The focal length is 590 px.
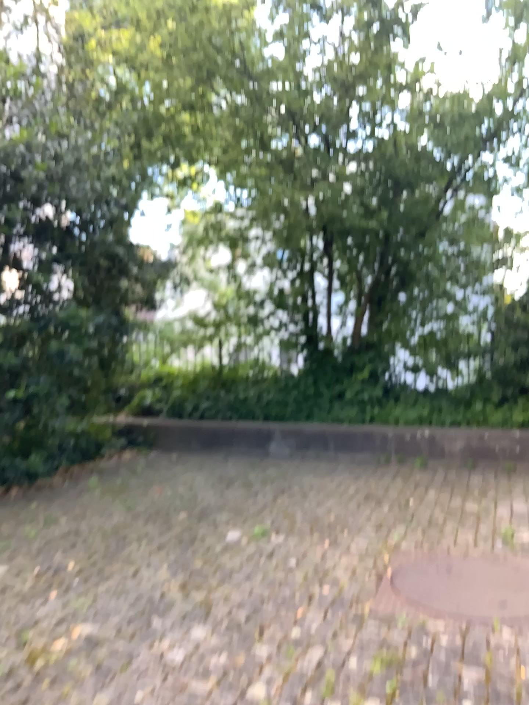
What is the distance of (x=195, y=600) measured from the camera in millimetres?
2826

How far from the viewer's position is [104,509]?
4191 mm

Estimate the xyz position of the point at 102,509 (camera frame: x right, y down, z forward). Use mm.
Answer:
(-1143, 1166, 4191)

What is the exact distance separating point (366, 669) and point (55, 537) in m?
2.21

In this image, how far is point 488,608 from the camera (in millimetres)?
2721

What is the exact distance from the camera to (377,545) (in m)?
3.56

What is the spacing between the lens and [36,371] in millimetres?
4551

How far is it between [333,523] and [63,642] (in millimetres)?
1972

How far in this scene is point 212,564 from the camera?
3.26 metres

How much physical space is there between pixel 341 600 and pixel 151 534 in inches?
55.0

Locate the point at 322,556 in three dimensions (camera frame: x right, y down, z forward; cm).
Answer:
(34, 121, 339)

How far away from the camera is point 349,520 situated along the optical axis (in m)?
3.99

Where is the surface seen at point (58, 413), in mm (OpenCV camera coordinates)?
(-1579, 525, 4551)

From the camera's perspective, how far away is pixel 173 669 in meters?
2.24

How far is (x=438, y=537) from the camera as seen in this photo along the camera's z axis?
3.69 metres
